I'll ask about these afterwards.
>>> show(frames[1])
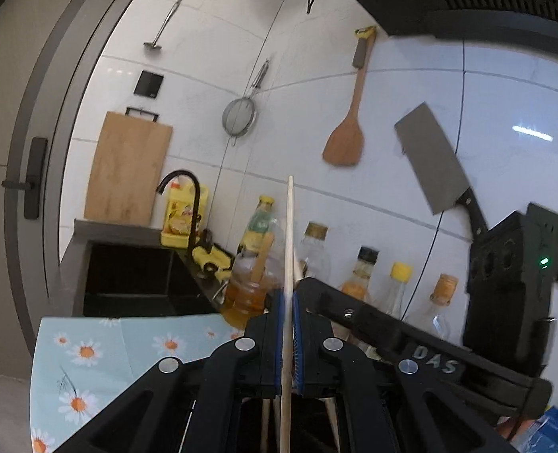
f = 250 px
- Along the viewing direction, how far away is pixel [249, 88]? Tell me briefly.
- Roughly 82.3 cm from the viewpoint.
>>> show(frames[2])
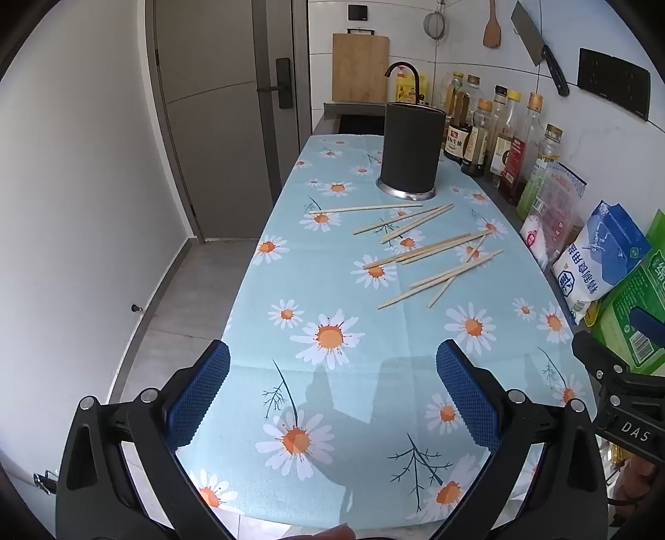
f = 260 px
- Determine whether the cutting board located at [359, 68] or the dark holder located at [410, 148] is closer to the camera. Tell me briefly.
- Pretty sure it's the dark holder.
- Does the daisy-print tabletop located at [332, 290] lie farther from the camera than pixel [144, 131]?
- no
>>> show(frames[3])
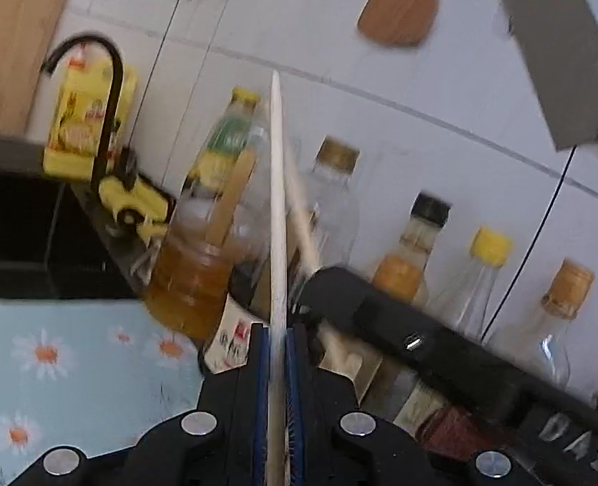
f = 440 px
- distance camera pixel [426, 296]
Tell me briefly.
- 34.4 cm from the camera.
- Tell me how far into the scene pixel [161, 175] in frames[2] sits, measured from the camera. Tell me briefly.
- The depth is 127.4 cm.
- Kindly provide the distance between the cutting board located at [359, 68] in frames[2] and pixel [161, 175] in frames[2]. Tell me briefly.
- Around 130.4 cm.
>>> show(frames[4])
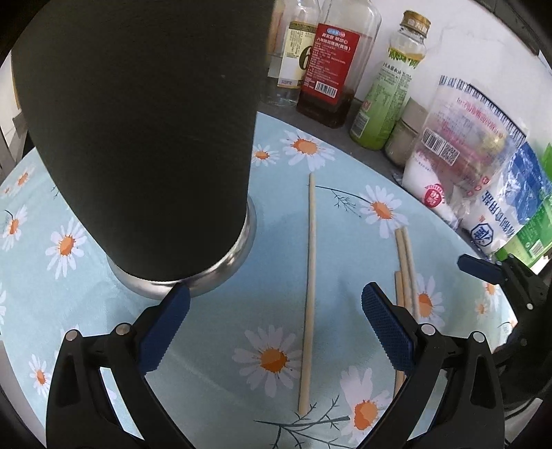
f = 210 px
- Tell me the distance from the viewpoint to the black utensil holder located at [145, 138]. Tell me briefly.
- I'd estimate 4.3 cm.
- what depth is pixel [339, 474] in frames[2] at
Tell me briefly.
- 15.1 cm or so.
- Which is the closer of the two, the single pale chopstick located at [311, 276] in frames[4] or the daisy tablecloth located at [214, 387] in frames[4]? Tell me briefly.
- The daisy tablecloth is closest.
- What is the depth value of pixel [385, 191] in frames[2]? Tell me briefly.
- It's roughly 44.7 cm from the lens.
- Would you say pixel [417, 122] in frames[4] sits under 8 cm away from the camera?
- no
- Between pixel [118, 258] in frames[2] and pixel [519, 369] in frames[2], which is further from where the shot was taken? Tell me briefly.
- Pixel [118, 258] in frames[2] is more distant.
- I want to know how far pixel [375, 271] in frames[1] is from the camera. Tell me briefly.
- I'd say 39.8 cm.
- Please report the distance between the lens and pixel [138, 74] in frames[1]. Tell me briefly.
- I'd say 60.8 cm.
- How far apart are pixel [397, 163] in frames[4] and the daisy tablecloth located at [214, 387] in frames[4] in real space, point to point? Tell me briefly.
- Roughly 29.9 cm.
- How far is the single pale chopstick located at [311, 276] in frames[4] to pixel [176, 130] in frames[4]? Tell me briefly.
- It comes to 11.9 cm.
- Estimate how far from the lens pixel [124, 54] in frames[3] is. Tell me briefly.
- Approximately 77.6 cm.
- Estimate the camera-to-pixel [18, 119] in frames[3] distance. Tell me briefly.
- About 67.9 cm.
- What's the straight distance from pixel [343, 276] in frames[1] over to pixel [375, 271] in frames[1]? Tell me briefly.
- About 7.0 cm, straight-line.
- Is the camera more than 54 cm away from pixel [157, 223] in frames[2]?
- yes
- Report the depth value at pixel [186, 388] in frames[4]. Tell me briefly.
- Its depth is about 8.4 cm.
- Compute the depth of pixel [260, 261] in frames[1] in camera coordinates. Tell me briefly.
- The camera is 44.2 cm from pixel [260, 261] in frames[1].
